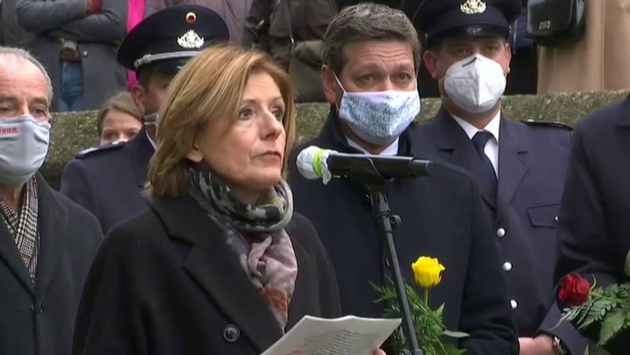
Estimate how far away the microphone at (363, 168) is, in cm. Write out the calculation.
Edges: (296, 158), (429, 173)
True size across the view ≈ 34.8 cm
Apparent size = √((429 − 296)² + (173 − 158)²) = 134 px
Focal length ≈ 3240 px
Distance from the camera = focal length × true size ÷ apparent size = 3240 × 34.8 ÷ 134 = 841.4 cm
